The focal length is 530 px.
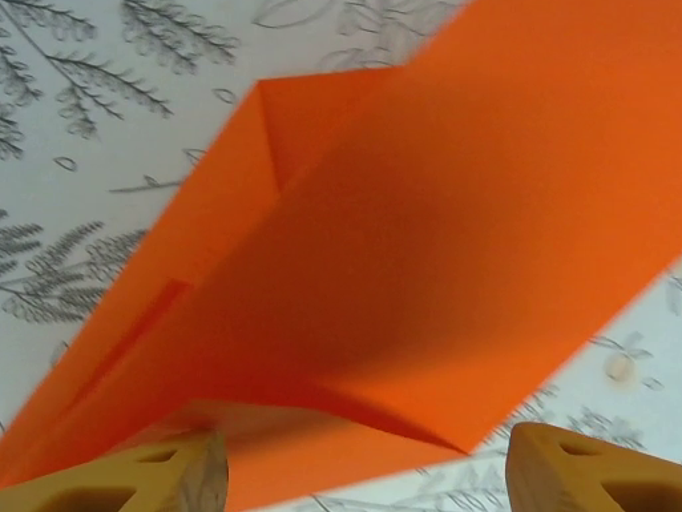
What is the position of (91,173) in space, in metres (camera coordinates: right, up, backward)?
(-0.055, 0.018, -0.117)

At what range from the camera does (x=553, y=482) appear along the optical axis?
72 mm

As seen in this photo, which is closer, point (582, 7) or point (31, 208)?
point (582, 7)

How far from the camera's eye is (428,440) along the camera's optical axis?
0.14m

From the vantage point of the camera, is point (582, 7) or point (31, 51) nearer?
point (582, 7)

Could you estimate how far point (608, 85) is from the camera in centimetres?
9.6

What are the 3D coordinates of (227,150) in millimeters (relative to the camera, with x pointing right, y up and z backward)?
(-26, 24, -123)

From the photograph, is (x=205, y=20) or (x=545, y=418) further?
(x=545, y=418)

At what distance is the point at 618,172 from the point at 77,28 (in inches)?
4.69

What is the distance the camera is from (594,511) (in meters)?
0.06

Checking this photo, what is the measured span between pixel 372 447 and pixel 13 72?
118mm

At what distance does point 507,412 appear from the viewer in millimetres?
140

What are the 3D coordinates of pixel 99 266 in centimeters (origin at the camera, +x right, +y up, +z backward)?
(-5.4, -0.2, -11.9)

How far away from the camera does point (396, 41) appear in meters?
0.13

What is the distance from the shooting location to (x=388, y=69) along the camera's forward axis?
0.428 ft

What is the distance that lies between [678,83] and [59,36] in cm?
12.8

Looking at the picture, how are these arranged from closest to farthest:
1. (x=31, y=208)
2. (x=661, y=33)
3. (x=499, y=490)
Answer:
(x=661, y=33) → (x=31, y=208) → (x=499, y=490)

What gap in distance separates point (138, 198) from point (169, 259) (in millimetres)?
15

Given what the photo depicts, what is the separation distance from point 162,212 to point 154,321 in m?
0.03

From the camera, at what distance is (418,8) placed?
0.13 meters

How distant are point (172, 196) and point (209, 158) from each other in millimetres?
12

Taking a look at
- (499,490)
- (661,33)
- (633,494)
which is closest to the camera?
(633,494)

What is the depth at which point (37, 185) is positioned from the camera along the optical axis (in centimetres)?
11.5
